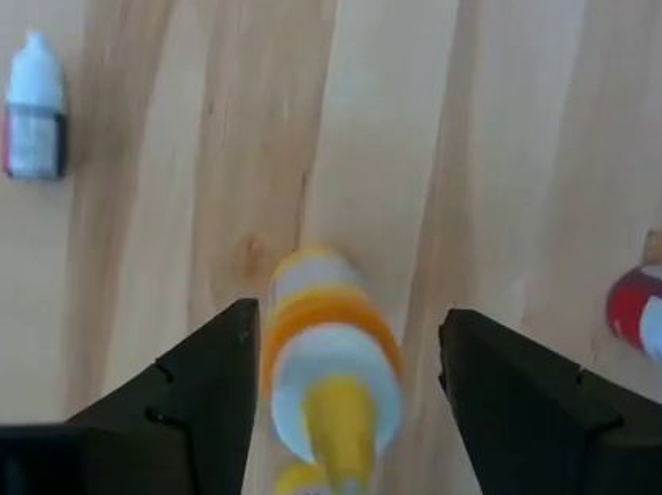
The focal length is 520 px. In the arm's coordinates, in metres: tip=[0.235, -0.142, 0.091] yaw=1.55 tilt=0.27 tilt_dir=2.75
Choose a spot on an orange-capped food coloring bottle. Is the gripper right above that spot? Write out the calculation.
Orange-capped food coloring bottle: pixel (353, 359)
Going straight down, the gripper lands at: (324, 278)
Gap right in the image ≈ -0.001 m
Gap up in the image ≈ -0.006 m
Image right, in the arm's axes = (cos(yaw), sin(yaw)) = (cos(1.55), sin(1.55)) = (0.021, 1.000)
Image up, in the arm's axes = (-sin(yaw), cos(yaw)) = (-1.000, 0.021)
Move = gap right × image right + gap up × image up = -0.001 × (0.021, 1.000) + (-0.006) × (-1.000, 0.021) = (0.006, -0.001) m
New position = tip + move = (0.235, -0.142) + (0.006, -0.001) = (0.241, -0.143) m
Length of the move = √(0.006² + (-0.001)²) = 0.006 m
Lined up (within 0.02 m)? 0.006 < 0.02, so yes
